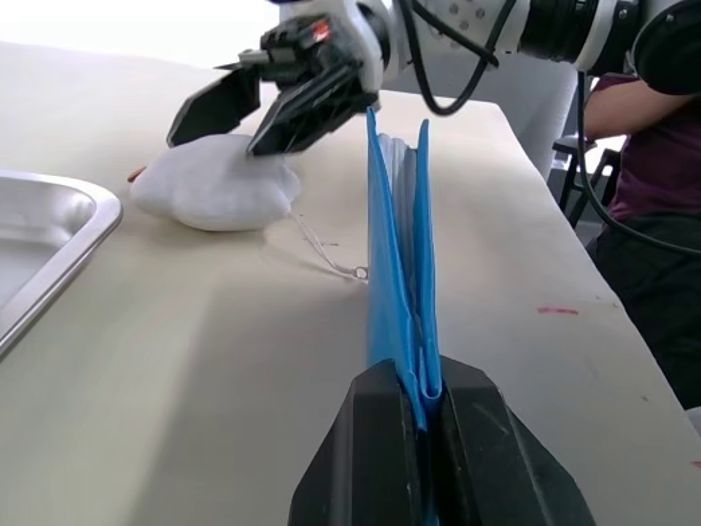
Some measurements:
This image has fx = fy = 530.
gripper aperture needed for the small white plush charm at [204, 184]?

0.051 metres

Longest visible extent of the small white plush charm at [204, 184]?

0.087 metres

Give me the range from the camera to the small white plush charm at [204, 184].

0.271 metres

